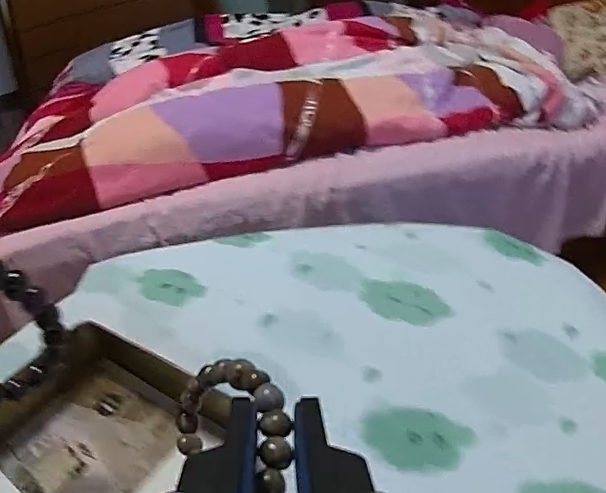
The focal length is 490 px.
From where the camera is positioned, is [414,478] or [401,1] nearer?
[414,478]

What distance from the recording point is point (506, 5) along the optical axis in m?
1.83

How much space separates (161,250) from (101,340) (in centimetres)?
14.5

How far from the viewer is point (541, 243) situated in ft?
3.66

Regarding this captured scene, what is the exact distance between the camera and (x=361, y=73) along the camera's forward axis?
43.59 inches

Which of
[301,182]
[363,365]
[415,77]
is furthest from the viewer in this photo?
[415,77]

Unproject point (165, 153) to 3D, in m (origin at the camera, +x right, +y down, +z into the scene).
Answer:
(-0.253, -0.176, 0.869)

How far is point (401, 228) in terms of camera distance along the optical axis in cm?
43.7

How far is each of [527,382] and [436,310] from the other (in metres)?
0.09

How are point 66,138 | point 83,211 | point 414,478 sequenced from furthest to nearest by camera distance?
point 66,138
point 83,211
point 414,478

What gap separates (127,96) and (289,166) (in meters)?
0.44

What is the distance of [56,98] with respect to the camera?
1.34 metres

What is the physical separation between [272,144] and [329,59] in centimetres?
40.7

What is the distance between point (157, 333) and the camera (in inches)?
13.53

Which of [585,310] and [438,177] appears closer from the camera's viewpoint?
[585,310]

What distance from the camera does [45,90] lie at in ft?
9.20

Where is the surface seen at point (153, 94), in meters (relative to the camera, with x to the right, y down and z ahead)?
(-0.340, -0.360, 1.054)

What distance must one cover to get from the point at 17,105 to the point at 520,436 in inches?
186.95

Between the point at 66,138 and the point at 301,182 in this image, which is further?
the point at 66,138

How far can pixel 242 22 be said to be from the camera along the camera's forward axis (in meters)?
1.99

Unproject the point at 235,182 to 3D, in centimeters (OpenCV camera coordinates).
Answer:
(-12.6, -12.1, 89.7)

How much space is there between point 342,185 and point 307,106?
0.18 meters

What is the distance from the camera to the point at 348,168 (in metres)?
0.95
